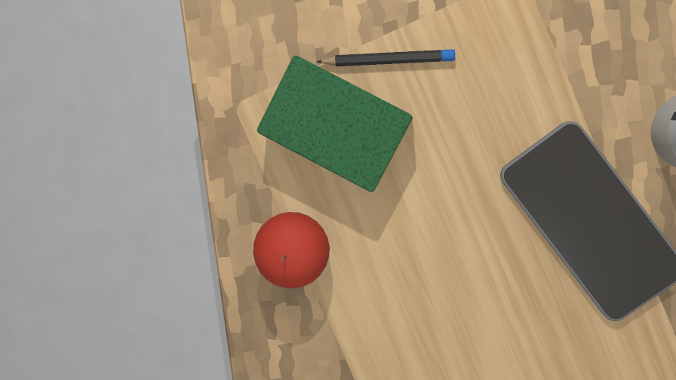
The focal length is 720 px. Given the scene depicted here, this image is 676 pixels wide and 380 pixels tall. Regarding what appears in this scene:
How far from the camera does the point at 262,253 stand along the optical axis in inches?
21.61

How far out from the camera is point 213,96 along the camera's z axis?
1.950 feet

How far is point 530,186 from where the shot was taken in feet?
1.850

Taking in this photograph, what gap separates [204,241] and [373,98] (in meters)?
0.893

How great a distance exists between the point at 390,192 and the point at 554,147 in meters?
0.134

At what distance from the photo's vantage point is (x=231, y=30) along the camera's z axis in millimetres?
588

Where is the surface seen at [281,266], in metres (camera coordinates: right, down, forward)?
(-0.043, 0.058, 0.544)

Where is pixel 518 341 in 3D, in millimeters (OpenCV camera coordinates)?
(147, 124, 585)

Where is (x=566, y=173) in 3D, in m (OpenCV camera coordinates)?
(0.179, -0.013, 0.560)

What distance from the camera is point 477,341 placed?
58.8 centimetres

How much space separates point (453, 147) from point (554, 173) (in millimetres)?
80

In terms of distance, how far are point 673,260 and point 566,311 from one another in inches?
3.54

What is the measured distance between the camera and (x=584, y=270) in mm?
565

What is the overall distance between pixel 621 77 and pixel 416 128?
16.3 centimetres

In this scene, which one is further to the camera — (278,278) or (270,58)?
(270,58)

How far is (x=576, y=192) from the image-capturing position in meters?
0.560

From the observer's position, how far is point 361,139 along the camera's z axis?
21.42 inches

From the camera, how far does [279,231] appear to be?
546 millimetres

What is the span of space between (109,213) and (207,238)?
0.659 ft
